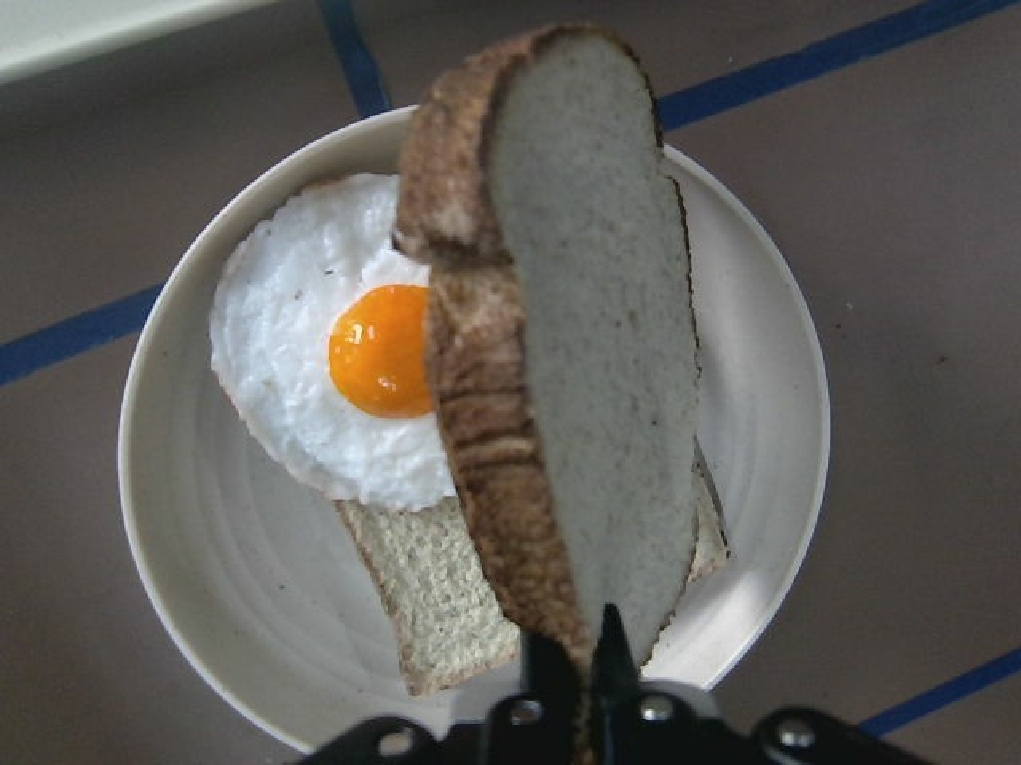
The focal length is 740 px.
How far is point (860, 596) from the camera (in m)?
0.265
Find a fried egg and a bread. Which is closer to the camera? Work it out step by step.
Fried egg: pixel (316, 314), depth ≈ 18.9 cm
Bread: pixel (540, 211), depth ≈ 12.2 cm
Comparison: 12.2 < 18.9
Answer: bread
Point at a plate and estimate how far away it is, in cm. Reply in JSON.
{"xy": [257, 582], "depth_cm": 21.8}
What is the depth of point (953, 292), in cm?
24.8
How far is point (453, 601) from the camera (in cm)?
21.9
